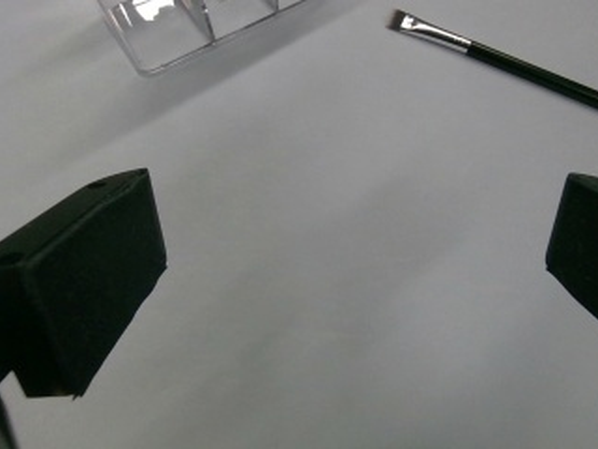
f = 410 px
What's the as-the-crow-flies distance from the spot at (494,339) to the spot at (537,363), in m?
0.019 meters
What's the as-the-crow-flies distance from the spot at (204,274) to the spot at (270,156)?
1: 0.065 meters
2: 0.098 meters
1
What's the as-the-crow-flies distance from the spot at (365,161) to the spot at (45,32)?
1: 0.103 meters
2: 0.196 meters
2
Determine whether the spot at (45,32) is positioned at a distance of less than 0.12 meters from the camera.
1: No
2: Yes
1
